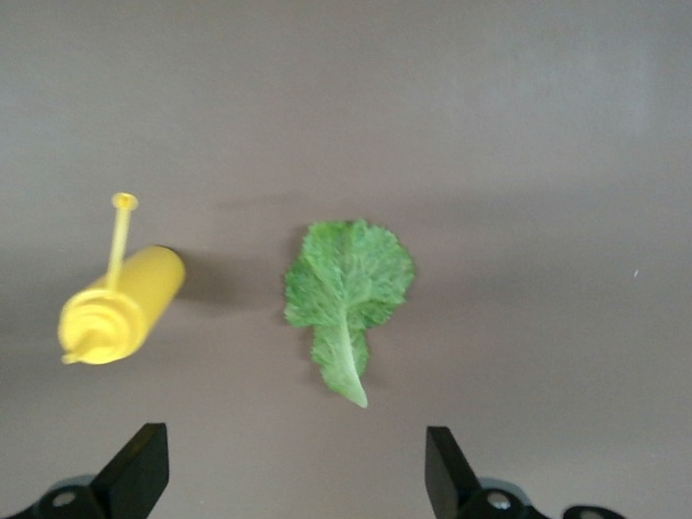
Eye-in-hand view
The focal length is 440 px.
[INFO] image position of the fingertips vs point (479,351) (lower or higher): lower
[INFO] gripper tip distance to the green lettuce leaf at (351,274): 24.5 centimeters
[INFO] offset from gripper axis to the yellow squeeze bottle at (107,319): 11.7 centimeters to the left, 2.4 centimeters up
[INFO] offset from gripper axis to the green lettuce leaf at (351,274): 3.2 centimeters to the right, 3.4 centimeters up
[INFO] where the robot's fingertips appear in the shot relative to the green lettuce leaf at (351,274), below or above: below
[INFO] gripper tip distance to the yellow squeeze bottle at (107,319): 15.2 centimeters
